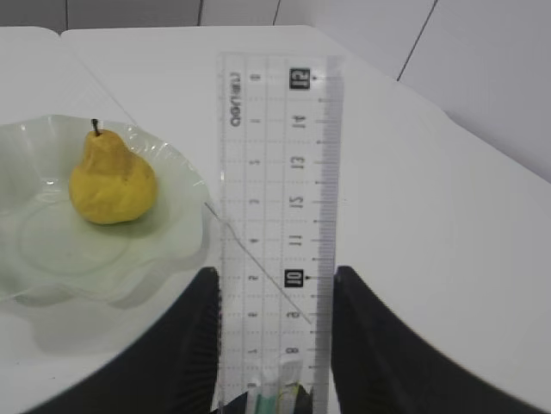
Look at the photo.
Please say if the pear is on the left or right of the tool. Answer: left
What left-right and up-down translation of the end effector aligns it with the ruler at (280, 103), leaving depth alone? Answer in mm. Roughly is fine. Answer: 2 right, then 50 up
How far in front of the end effector tip, along its axis, is the pear? Answer in mm. Roughly is fine. Answer: 240
